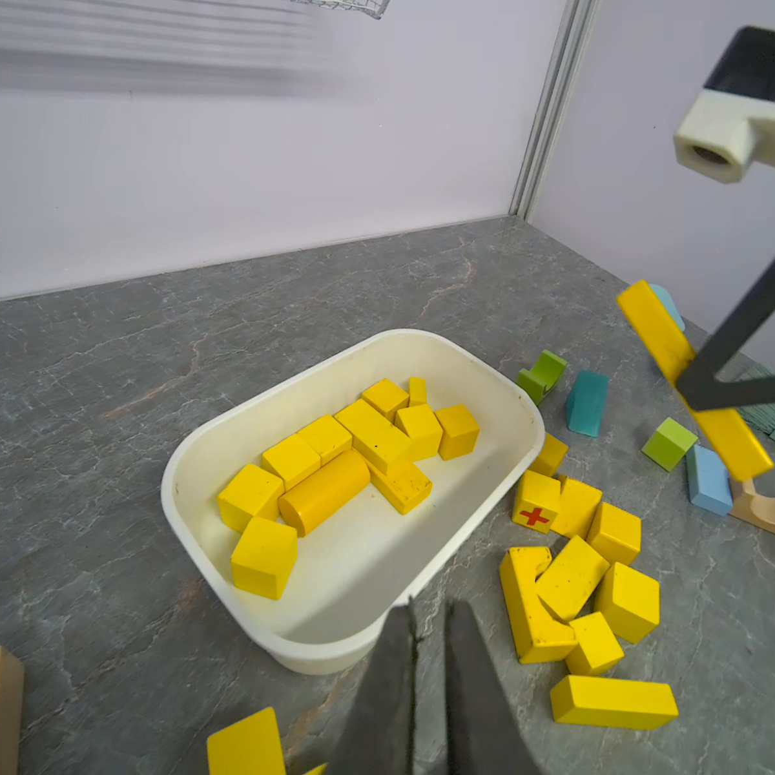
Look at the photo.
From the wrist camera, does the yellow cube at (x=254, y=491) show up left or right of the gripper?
left
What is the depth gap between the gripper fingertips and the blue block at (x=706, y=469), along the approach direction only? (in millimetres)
256 millimetres
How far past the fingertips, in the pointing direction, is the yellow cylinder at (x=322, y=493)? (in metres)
0.172 metres
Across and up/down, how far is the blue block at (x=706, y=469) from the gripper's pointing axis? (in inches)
right: 10.2 inches, down: 6.2 inches
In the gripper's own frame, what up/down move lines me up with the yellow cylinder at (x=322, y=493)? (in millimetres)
down: 111 millimetres
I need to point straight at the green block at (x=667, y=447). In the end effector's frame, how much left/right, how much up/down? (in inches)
right: 8.9 inches, down: 5.6 inches
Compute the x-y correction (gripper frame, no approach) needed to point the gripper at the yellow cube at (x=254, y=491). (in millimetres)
left: 109 millimetres, down: 101 millimetres
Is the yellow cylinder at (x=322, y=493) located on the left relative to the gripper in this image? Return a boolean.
true
